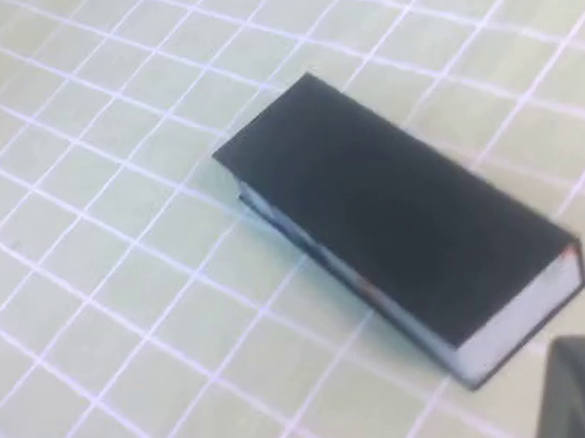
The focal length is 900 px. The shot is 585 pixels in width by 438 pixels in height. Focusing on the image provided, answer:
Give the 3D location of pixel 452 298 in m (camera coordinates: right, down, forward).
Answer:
(0.063, 0.031, 0.359)

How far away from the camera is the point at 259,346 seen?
41.5cm

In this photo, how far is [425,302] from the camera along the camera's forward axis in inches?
14.33

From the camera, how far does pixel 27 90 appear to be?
0.59 metres

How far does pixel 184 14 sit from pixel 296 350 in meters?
0.26

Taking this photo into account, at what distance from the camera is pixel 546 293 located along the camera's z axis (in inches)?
14.27

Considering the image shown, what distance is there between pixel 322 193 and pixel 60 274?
16.4 cm

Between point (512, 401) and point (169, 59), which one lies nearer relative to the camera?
point (512, 401)

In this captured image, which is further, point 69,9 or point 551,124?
point 69,9

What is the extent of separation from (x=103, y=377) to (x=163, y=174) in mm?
123

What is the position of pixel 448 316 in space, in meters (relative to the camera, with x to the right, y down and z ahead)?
(0.061, 0.038, 0.357)

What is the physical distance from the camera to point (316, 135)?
0.43 metres

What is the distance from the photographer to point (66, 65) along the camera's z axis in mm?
590

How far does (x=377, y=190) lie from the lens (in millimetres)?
401

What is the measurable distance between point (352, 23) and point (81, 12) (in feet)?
0.67

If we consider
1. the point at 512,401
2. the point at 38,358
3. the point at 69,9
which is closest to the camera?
the point at 512,401

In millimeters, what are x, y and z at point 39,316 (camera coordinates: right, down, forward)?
(-133, 51, 474)

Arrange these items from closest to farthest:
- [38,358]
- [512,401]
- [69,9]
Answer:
[512,401], [38,358], [69,9]

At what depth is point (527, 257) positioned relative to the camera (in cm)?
35.8

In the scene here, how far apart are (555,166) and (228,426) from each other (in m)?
0.19

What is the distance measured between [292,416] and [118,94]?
0.832 ft

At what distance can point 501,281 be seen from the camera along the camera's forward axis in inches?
14.00

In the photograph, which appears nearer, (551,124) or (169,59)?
(551,124)
